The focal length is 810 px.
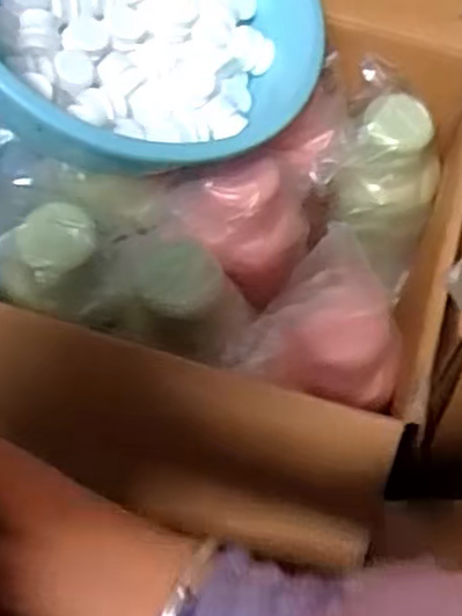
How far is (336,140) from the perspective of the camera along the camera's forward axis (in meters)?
0.85

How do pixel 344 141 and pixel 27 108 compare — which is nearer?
pixel 27 108

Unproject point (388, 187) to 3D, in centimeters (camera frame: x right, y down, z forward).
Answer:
(17.2, -13.2, 86.9)

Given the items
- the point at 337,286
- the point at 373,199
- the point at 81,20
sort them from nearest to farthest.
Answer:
the point at 337,286
the point at 81,20
the point at 373,199

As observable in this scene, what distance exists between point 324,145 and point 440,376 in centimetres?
28.9

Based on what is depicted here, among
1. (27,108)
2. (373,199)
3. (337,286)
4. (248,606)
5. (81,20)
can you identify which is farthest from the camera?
(373,199)

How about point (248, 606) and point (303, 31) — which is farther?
point (303, 31)

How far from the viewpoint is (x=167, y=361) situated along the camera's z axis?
0.68 m

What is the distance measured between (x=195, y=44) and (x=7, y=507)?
0.54 metres

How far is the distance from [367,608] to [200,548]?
74 millimetres

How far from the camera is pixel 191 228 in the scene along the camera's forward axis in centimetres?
79.8

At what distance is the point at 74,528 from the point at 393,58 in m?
0.67

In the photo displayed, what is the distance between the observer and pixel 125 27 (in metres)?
0.80

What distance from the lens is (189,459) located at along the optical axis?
0.70 meters

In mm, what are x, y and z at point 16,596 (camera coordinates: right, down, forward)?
(-94, 125, 379)

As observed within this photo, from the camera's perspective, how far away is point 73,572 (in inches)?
14.61

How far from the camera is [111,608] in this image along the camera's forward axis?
0.37 metres

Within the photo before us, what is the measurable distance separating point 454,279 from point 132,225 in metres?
0.35

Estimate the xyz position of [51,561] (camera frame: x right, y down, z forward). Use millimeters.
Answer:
(-78, 109, 373)

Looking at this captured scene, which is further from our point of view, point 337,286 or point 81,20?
point 81,20

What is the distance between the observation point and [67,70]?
75.2 cm

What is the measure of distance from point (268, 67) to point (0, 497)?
569mm

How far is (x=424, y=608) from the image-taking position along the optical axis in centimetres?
33.5
